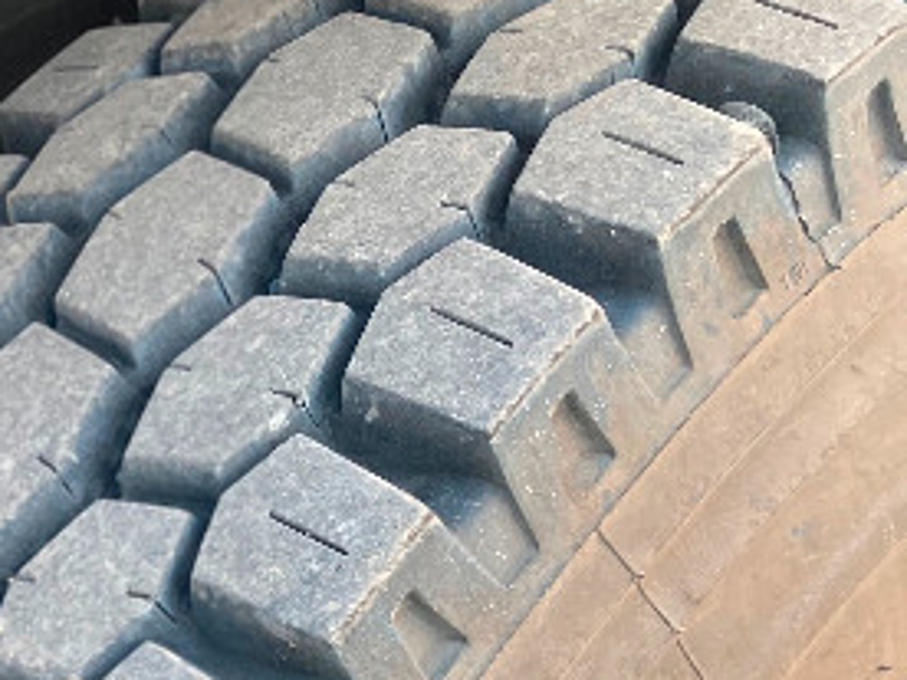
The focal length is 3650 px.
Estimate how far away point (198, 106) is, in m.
0.898
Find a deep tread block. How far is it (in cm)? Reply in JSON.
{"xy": [497, 385], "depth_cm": 80.1}
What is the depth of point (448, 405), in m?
0.802
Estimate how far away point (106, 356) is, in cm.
86.0
